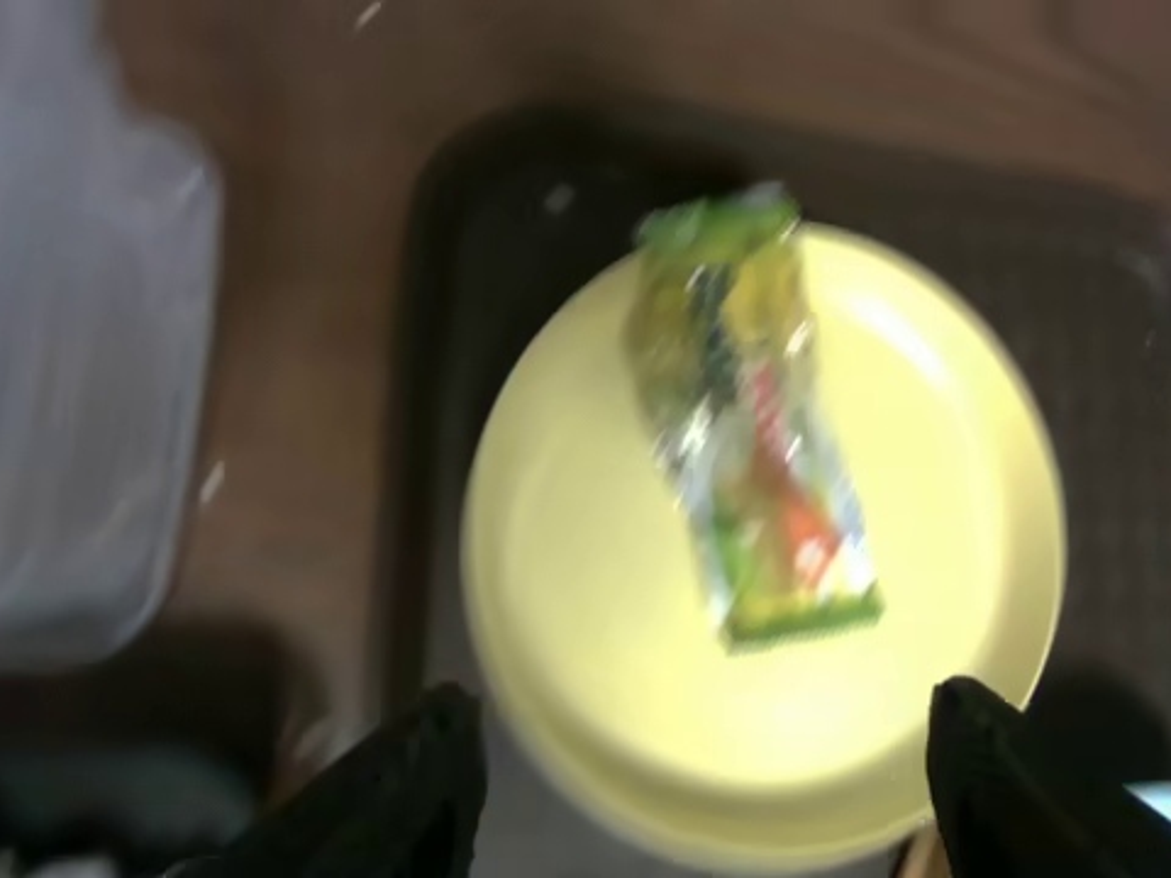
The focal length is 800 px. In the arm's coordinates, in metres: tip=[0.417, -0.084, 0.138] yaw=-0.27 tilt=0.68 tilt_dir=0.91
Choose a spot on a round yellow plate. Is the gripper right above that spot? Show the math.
Round yellow plate: pixel (745, 757)
Going straight down, the gripper lands at: (555, 634)
Gap right in the image ≈ 0.058 m
Gap up in the image ≈ -0.037 m
Image right, in the arm's axes = (cos(yaw), sin(yaw)) = (cos(-0.27), sin(-0.27)) = (0.964, -0.267)
Image up, in the arm's axes = (-sin(yaw), cos(yaw)) = (0.267, 0.964)
Move = gap right × image right + gap up × image up = 0.058 × (0.964, -0.267) + (-0.037) × (0.267, 0.964) = (0.046, -0.051) m
New position = tip + move = (0.417, -0.084) + (0.046, -0.051) = (0.463, -0.135) m
Length of the move = √(0.046² + (-0.051)²) = 0.069 m
Lined up (within 0.02 m)? 0.069 ≥ 0.02, so no
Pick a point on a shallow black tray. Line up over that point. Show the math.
Shallow black tray: pixel (1079, 271)
Going straight down, the gripper lands at: (555, 634)
Gap right in the image ≈ 0.191 m
Gap up in the image ≈ 0.131 m
Image right, in the arm's axes = (cos(yaw), sin(yaw)) = (cos(-0.27), sin(-0.27)) = (0.964, -0.267)
Image up, in the arm's axes = (-sin(yaw), cos(yaw)) = (0.267, 0.964)
Move = gap right × image right + gap up × image up = 0.191 × (0.964, -0.267) + 0.131 × (0.267, 0.964) = (0.219, 0.075) m
New position = tip + move = (0.417, -0.084) + (0.219, 0.075) = (0.636, -0.009) m
Length of the move = √(0.219² + 0.075²) = 0.231 m
Already lined up (within 0.02 m)? 0.231 ≥ 0.02, so no
